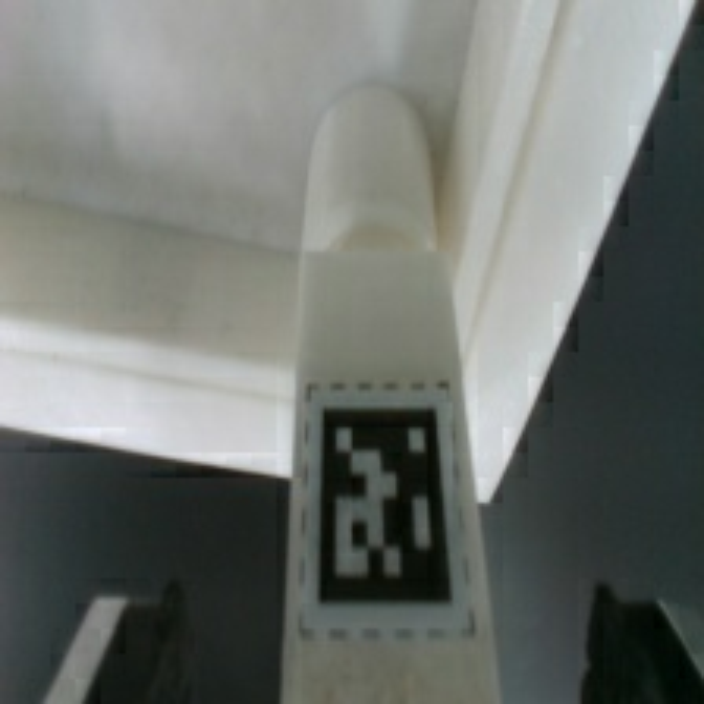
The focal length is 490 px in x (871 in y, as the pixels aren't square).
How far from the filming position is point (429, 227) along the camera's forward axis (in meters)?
0.114

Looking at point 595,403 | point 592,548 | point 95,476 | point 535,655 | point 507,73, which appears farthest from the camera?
point 535,655

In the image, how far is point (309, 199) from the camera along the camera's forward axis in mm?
121

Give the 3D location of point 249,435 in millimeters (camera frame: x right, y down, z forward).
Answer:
(-30, 14, 141)

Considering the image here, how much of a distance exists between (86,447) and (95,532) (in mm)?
38

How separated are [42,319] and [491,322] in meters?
0.111

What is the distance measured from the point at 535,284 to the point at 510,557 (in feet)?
0.433

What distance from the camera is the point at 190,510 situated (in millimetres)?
211

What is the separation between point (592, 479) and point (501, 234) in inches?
4.62

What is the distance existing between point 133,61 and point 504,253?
9.2cm

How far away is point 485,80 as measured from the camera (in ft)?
0.342

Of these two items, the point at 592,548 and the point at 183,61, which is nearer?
the point at 183,61

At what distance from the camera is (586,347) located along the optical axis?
16.6 centimetres

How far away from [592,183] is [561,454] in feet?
0.340

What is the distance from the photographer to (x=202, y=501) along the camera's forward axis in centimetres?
20.8

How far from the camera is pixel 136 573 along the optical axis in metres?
0.235

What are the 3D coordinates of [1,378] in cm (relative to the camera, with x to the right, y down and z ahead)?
(-9.4, 0.5, 13.2)

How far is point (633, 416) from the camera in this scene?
18.0 cm

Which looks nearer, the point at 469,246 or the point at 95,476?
the point at 469,246

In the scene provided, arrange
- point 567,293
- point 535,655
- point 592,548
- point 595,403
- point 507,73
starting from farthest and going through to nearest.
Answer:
point 535,655, point 592,548, point 595,403, point 567,293, point 507,73

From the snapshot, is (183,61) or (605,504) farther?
(605,504)

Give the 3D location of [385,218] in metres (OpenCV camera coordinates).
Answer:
(0.006, -0.016, 0.108)

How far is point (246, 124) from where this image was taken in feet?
0.421
